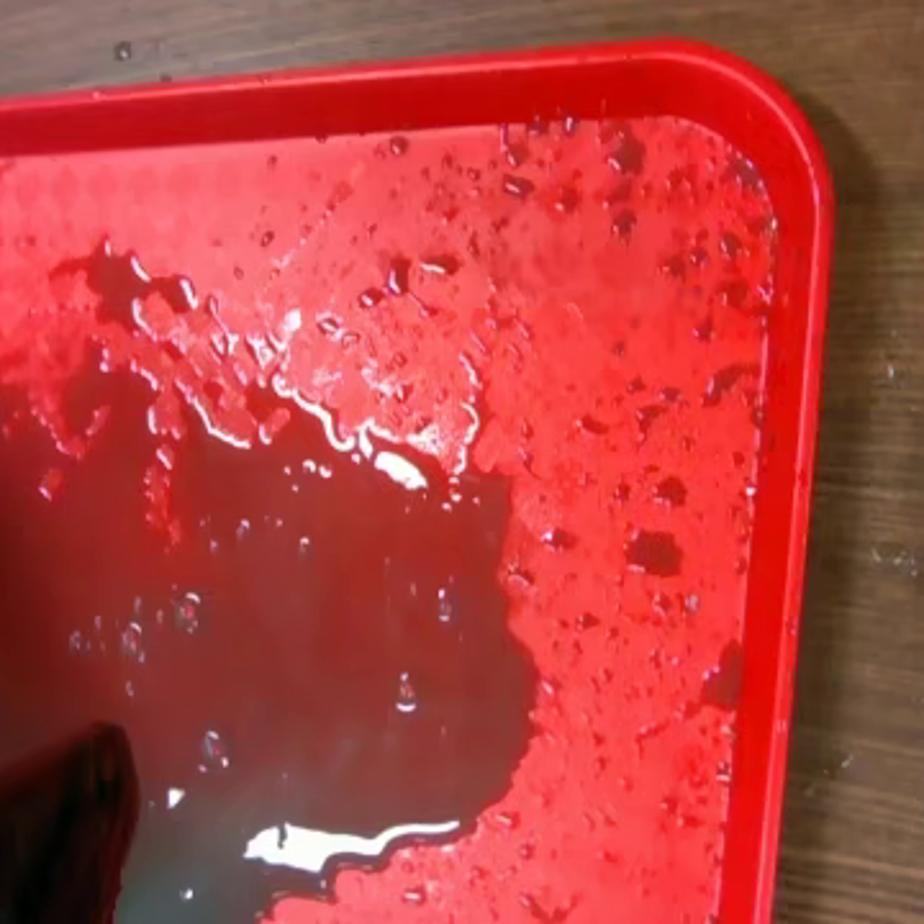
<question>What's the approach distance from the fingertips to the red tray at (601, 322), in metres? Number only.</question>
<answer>0.155</answer>
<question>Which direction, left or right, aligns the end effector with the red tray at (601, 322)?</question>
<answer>right</answer>
